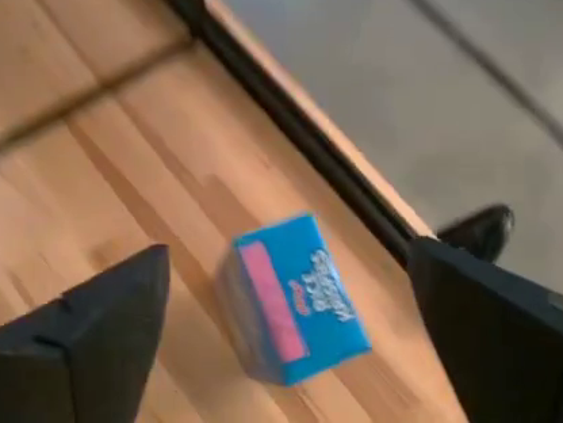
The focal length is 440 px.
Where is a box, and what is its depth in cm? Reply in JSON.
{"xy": [298, 327], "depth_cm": 19.9}
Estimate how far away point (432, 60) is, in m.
1.489
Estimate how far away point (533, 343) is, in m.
0.064
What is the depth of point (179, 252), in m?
0.324
